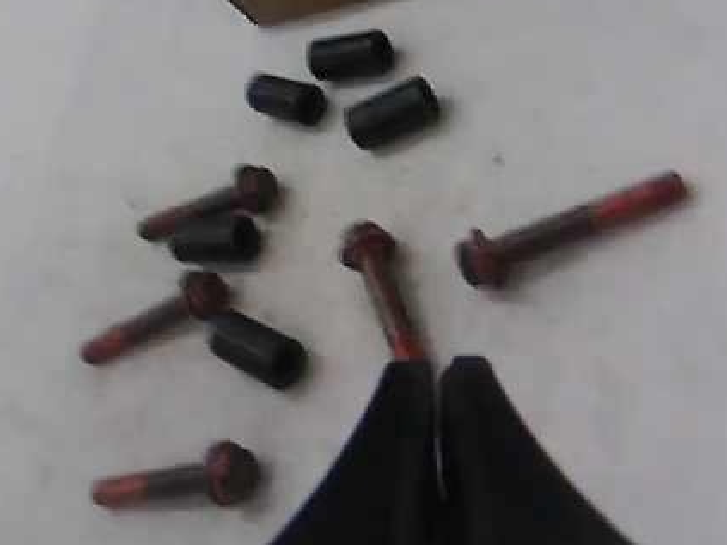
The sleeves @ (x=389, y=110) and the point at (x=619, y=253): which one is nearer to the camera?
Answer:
The point at (x=619, y=253) is closer to the camera.
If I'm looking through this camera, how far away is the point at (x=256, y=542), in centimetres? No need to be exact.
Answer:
29 centimetres from the camera.
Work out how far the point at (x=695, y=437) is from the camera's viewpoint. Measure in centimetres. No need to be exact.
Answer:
23 centimetres, roughly.
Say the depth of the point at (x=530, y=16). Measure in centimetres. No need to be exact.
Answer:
The depth is 33 centimetres.
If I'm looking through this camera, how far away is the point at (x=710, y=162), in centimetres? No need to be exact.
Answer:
Its depth is about 26 centimetres.
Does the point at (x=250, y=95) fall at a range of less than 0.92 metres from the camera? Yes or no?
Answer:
Yes.
